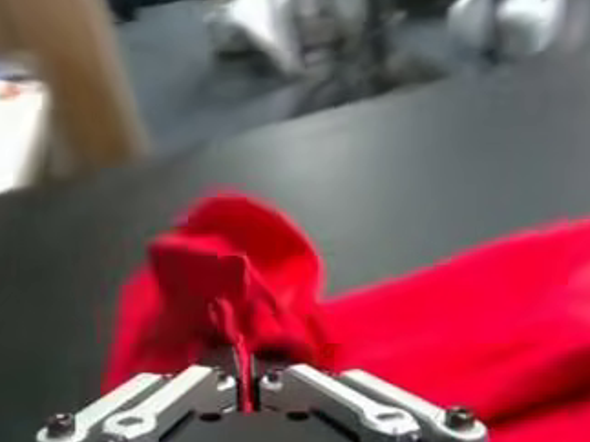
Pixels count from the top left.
quick check: the red T-shirt at (510, 333) or the spot at pixel (143, 83) closer to cam? Answer in a sentence. The nearer to the camera, of the red T-shirt at (510, 333) and the spot at pixel (143, 83), is the red T-shirt at (510, 333).
Tell me if the spot at pixel (159, 190) is beyond 100 centimeters from the camera. Write 1 for yes and 0 for no. 0
Tell me which of the spot at pixel (86, 192) and the spot at pixel (468, 366) is more distant from the lens. Answer in a sentence. As for the spot at pixel (86, 192) and the spot at pixel (468, 366), the farther away is the spot at pixel (86, 192).
Depth ordering question: the spot at pixel (112, 92) in front of the spot at pixel (397, 333) relative to the camera? Write 1 for yes and 0 for no. 0
Now find how far the red T-shirt at (510, 333) is from the spot at pixel (112, 92). No need to be exact. Answer in a sentence. The spot at pixel (112, 92) and the red T-shirt at (510, 333) are 83 centimeters apart.
How far apart, point to point, are the spot at pixel (41, 90) and the spot at pixel (159, 190)? No need to be exact. Answer in a sentence. The real-world distance between the spot at pixel (41, 90) and the spot at pixel (159, 190) is approximately 54 centimeters.
